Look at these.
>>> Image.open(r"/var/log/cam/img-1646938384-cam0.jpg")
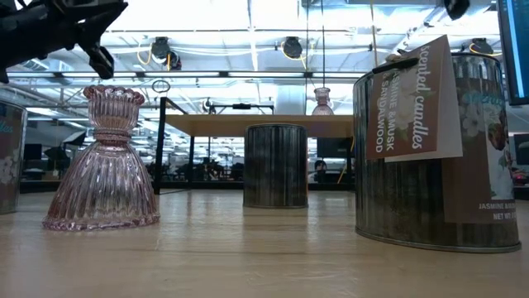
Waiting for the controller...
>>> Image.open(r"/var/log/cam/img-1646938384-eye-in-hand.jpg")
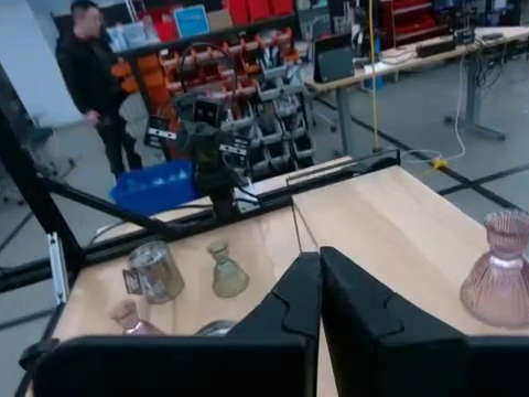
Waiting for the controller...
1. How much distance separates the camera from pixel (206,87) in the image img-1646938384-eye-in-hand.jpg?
approx. 2.42 m
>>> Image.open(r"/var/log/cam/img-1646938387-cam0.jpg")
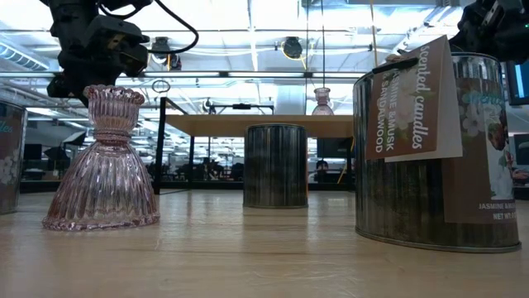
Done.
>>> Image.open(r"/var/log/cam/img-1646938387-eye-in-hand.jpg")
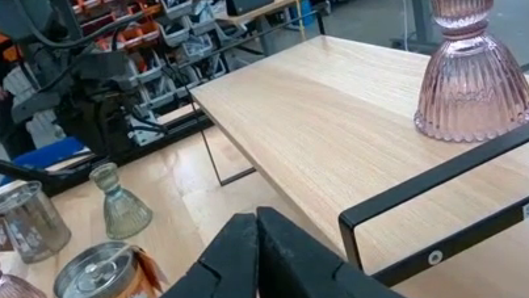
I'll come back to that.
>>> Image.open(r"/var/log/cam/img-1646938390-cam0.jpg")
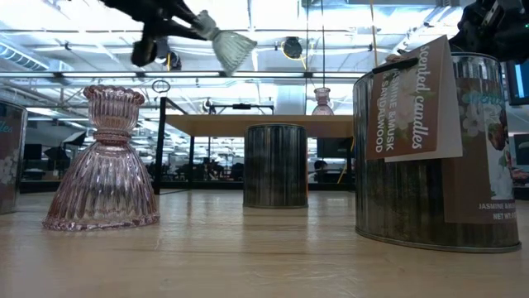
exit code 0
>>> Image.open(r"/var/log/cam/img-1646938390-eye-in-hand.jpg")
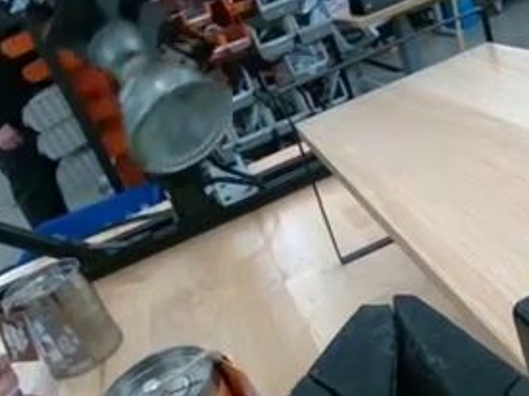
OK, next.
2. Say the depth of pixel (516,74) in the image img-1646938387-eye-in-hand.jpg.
approx. 0.27 m
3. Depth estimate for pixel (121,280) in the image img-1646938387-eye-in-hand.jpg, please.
approx. 0.35 m
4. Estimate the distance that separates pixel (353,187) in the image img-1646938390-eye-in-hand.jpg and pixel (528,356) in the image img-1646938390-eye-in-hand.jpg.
approx. 0.21 m
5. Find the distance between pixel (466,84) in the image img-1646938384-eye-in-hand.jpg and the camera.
approx. 2.83 m
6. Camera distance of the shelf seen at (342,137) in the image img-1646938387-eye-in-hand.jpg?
approx. 0.32 m
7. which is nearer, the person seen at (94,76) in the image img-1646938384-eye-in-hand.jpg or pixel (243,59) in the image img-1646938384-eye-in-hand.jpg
pixel (243,59) in the image img-1646938384-eye-in-hand.jpg
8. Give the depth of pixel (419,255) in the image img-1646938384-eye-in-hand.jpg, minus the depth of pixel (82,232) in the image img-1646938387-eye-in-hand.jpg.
-0.19 m
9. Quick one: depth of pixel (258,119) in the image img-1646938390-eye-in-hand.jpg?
approx. 2.54 m
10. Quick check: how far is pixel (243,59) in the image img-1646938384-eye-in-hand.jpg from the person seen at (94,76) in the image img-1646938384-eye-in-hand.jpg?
approx. 1.20 m
